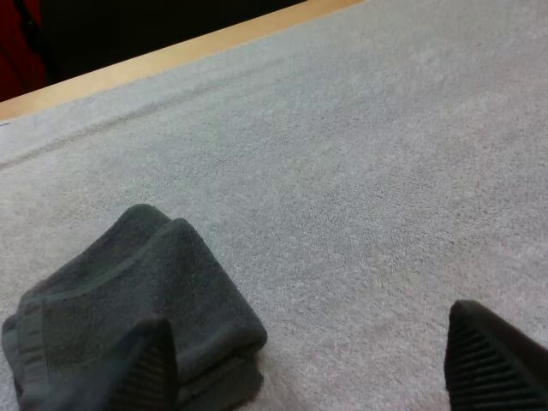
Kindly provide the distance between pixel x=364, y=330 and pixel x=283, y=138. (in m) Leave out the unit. 0.209
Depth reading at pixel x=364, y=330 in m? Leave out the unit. 0.309
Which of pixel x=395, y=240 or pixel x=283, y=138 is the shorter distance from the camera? pixel x=395, y=240
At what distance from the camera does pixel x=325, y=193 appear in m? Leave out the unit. 0.401
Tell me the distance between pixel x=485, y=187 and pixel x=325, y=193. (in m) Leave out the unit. 0.115
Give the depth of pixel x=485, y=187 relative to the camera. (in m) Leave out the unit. 0.378
